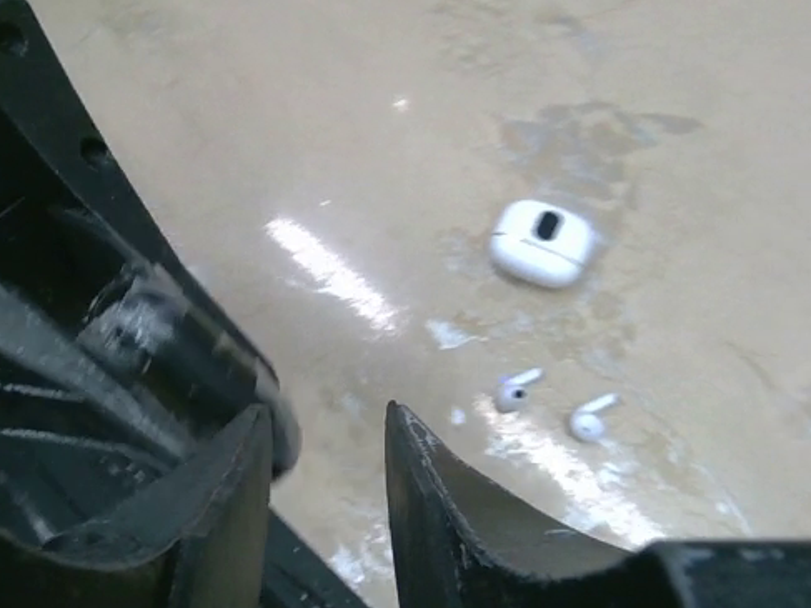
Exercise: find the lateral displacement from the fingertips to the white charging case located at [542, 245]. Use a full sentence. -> Relative to the jaws, the side-to-side position of the white charging case is 0.117 m right.
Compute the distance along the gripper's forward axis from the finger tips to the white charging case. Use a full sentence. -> In the pointing direction, the distance still to close between the jaws and the white charging case is 0.187 m.
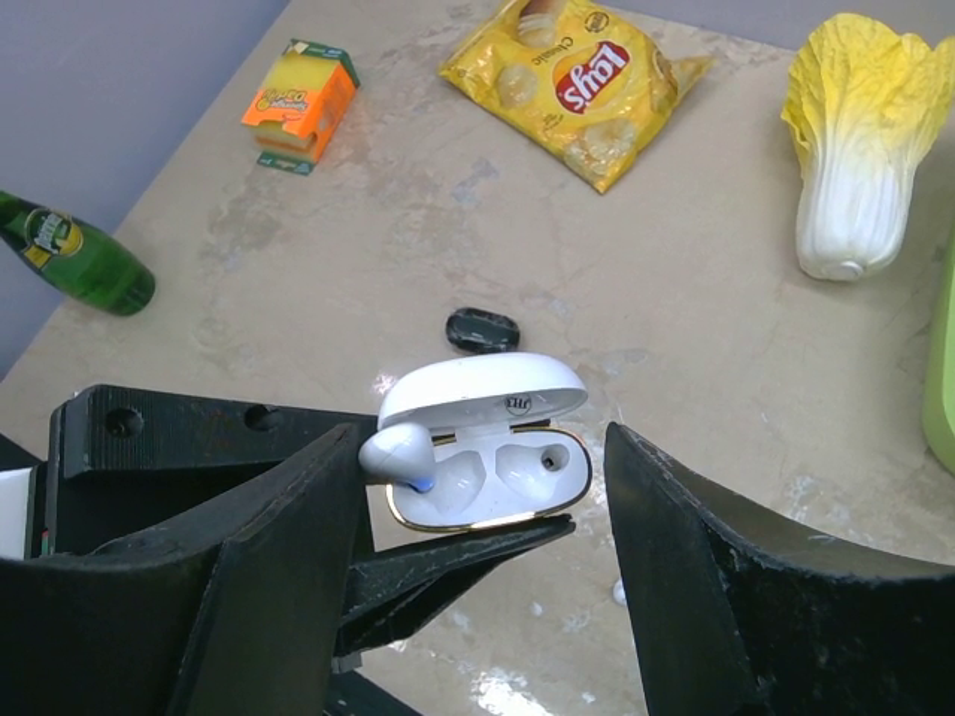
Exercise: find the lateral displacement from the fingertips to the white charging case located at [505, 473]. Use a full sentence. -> Relative to the jaws, the side-to-side position of the white charging case is 0.005 m right.
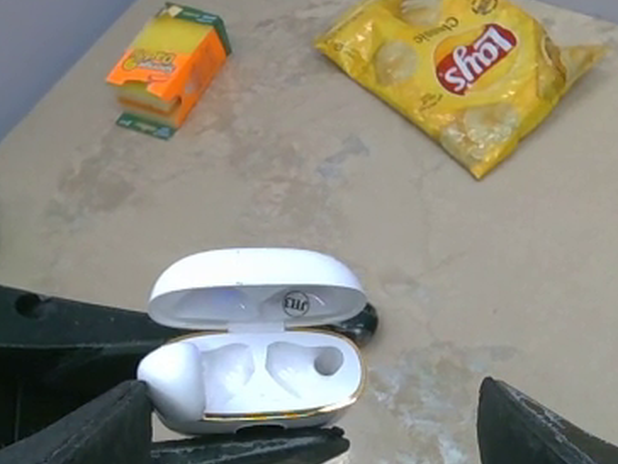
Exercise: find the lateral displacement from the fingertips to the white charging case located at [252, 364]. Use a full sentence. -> Relative to the jaws, the side-to-side position of the white charging case is 0.016 m left.
